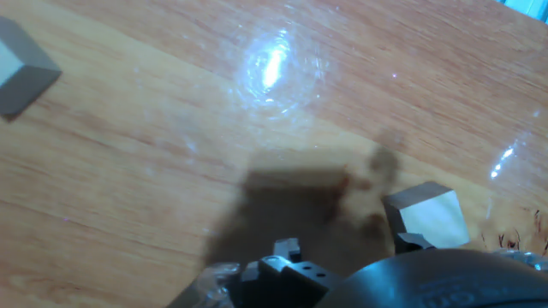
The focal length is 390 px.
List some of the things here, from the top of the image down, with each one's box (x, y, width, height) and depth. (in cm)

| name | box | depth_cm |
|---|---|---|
| gray cube | [0, 16, 62, 99] | 30.5 |
| gray cube | [383, 181, 87, 67] | 33.0 |

